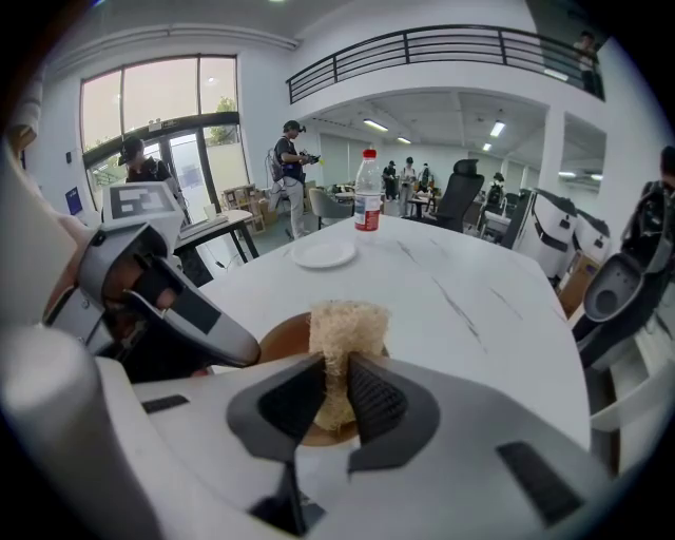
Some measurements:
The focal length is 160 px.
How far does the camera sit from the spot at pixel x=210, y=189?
2.6 m

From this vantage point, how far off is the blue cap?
No blue cap in view

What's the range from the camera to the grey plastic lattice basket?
No grey plastic lattice basket in this image

